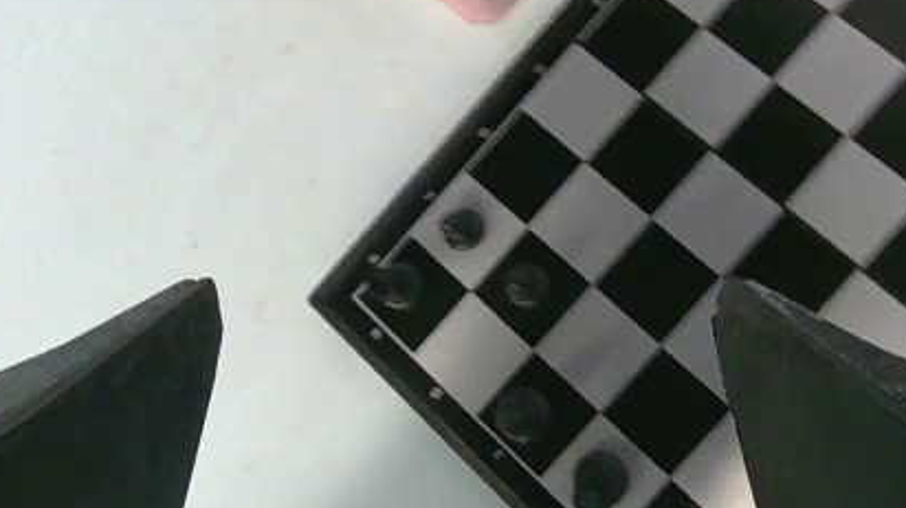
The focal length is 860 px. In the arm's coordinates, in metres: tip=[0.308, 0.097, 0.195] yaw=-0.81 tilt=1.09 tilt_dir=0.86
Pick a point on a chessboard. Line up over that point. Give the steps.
Chessboard: at (854, 80)
Where the gripper would land: (564, 335)
Offset right in the picture ≈ 0.103 m
Offset up in the picture ≈ 0.085 m
Picture right, in the arm's axes = (cos(yaw), sin(yaw)) = (cos(-0.81), sin(-0.81)) = (0.689, -0.724)
Picture up, in the arm's axes = (-sin(yaw), cos(yaw)) = (0.724, 0.689)
Move = offset right × picture right + offset up × picture up = 0.103 × (0.689, -0.724) + 0.085 × (0.724, 0.689) = (0.133, -0.016) m
Target = tip + move = (0.308, 0.097) + (0.133, -0.016) = (0.441, 0.081) m
Distance to move = √(0.133² + (-0.016)²) = 0.134 m
Lined up before the move (within 0.02 m)? 0.134 ≥ 0.02, so no
